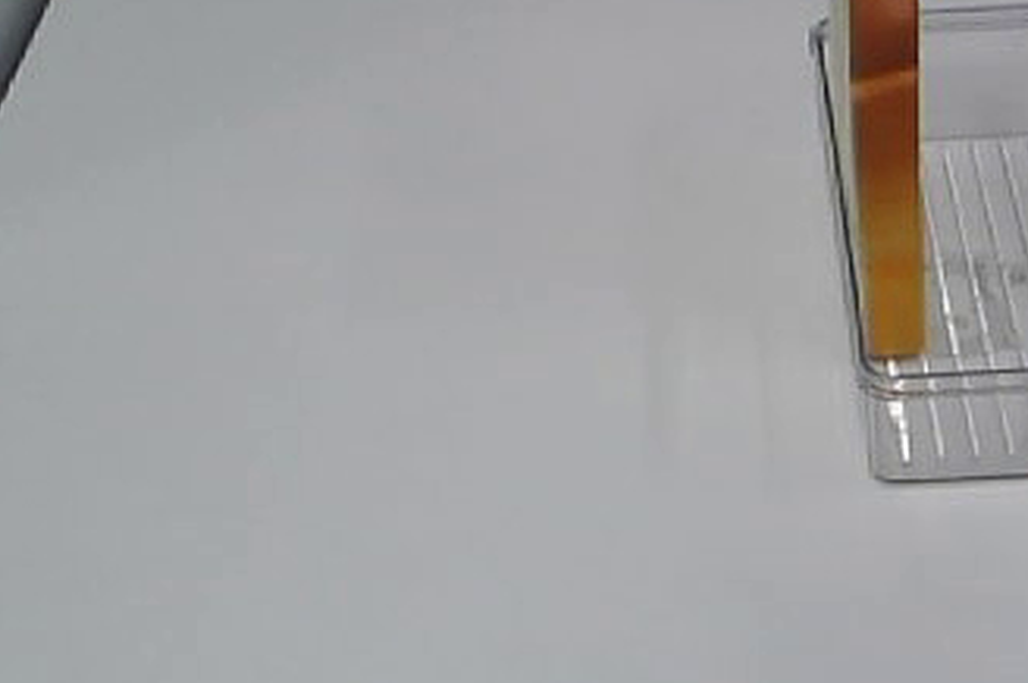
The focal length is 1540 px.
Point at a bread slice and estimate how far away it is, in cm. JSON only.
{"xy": [869, 64], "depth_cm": 43.9}
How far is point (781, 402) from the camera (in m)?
0.504
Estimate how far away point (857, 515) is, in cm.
47.1
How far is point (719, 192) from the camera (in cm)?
57.5
